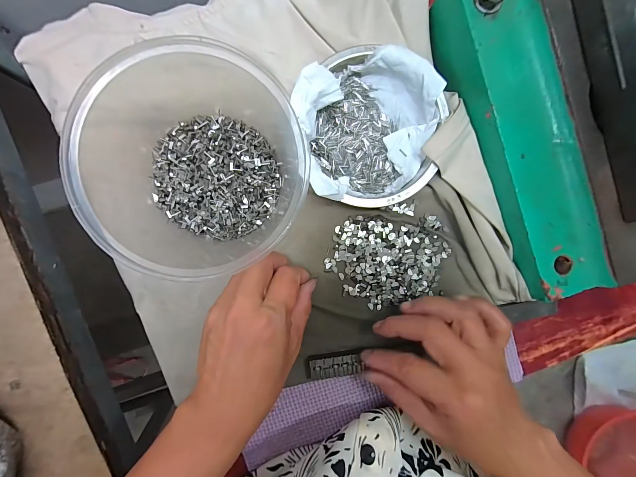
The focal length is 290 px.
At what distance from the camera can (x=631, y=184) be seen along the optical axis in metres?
0.195

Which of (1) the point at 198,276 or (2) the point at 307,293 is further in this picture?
(2) the point at 307,293

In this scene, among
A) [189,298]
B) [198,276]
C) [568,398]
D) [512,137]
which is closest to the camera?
[198,276]

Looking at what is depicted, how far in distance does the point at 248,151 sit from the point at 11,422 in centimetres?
26.4

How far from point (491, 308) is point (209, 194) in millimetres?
229

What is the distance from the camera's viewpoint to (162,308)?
0.248 metres

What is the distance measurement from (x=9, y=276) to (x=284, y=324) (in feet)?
0.658

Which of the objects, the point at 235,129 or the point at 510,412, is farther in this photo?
the point at 235,129

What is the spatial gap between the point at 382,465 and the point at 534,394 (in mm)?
1262

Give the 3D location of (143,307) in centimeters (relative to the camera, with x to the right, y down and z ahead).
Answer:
(-15.1, 5.9, 25.0)

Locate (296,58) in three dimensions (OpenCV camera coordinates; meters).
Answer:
(-0.018, -0.152, 0.244)

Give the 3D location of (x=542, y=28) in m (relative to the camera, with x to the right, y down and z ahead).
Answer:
(0.156, -0.145, 0.200)

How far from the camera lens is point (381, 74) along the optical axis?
0.806ft

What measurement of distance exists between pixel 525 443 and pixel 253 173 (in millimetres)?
276

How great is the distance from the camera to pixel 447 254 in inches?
10.15

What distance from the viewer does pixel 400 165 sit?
247mm

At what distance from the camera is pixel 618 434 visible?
1.070 m

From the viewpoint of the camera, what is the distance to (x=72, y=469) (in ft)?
0.715

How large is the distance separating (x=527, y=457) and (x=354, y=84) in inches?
12.01

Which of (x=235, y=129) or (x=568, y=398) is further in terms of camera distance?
(x=568, y=398)

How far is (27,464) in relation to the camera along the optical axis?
0.215m

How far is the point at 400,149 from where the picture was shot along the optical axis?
249 mm

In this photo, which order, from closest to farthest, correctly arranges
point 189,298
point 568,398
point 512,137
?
point 512,137 → point 189,298 → point 568,398
